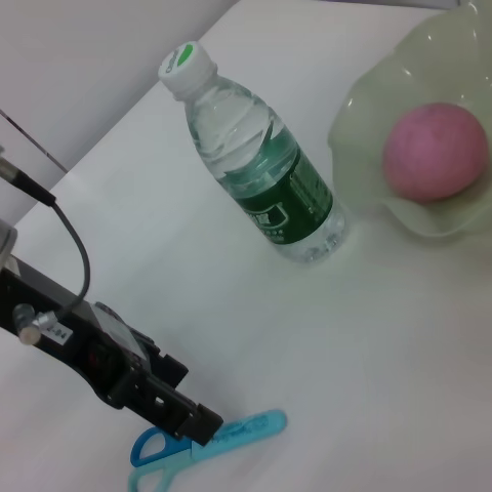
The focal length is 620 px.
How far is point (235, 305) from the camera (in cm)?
47.8
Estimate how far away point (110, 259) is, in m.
0.62
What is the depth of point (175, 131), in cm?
71.8
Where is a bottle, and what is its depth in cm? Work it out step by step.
Pixel: (259, 170)
Edge pixels: (174, 51), (327, 254)
Apparent size = √((327 - 174)² + (254 - 51)²) = 254 px
Physical size ≈ 17.7 cm
Depth = focal length · physical size / apparent size = 620 · 17.7 / 254 = 43.2 cm
